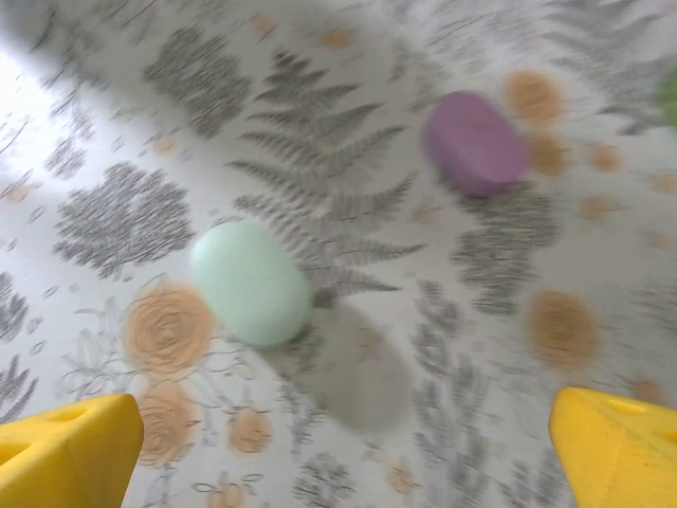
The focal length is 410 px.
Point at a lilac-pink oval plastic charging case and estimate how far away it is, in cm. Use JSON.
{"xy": [478, 150], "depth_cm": 21.2}
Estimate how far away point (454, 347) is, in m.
0.204
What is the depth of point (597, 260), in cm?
23.1
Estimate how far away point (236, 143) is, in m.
0.223
